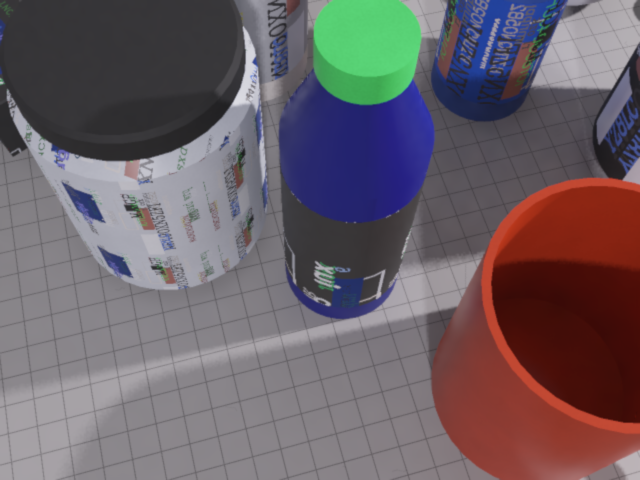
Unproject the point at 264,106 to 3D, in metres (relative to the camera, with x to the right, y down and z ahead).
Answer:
(-0.028, -0.068, 0.406)

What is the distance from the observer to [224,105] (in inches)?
10.51

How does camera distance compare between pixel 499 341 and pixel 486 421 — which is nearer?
pixel 499 341

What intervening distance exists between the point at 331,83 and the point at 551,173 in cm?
20.2

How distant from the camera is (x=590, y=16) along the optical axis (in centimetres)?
43.5

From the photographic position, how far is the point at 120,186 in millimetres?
270

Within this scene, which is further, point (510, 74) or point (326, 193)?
point (510, 74)

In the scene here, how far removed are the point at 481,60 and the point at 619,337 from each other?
0.137m

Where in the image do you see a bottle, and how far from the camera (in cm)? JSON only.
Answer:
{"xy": [353, 158], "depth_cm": 24.4}

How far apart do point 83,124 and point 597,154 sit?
25.1 centimetres

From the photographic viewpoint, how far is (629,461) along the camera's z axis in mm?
334

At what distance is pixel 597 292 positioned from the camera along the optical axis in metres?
0.331

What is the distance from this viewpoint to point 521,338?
1.154 ft

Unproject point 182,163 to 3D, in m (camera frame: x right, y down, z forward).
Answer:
(-0.047, -0.026, 0.269)

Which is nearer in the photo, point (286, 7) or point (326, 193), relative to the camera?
point (326, 193)

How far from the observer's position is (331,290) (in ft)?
1.076

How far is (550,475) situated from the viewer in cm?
30.1

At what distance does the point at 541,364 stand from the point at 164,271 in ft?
0.551
